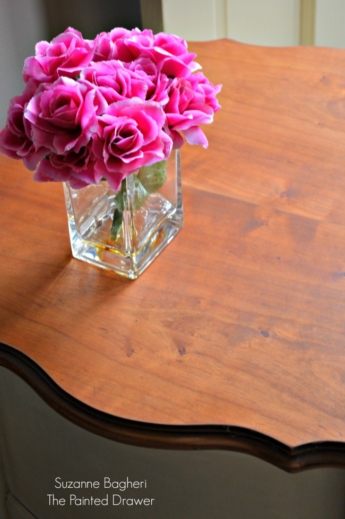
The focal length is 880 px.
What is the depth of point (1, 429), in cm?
97.6
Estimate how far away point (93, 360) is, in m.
0.751
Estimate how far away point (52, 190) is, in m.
0.934
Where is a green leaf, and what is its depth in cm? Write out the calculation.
Pixel: (153, 176)
Edges: (145, 188), (164, 160)
Size in pixels = √((164 − 145)² + (188 − 160)²) = 34 px
Physical size ≈ 3.1 cm
Depth = focal length × physical size ÷ size in pixels = 880 × 3.1 ÷ 34 = 80.2 cm
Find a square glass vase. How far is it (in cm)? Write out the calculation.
Pixel: (126, 217)
Edges: (72, 252), (180, 183)
Size in pixels = √((180 − 72)² + (252 − 183)²) = 128 px
Physical size ≈ 12.2 cm
Depth = focal length × physical size ÷ size in pixels = 880 × 12.2 ÷ 128 = 83.9 cm
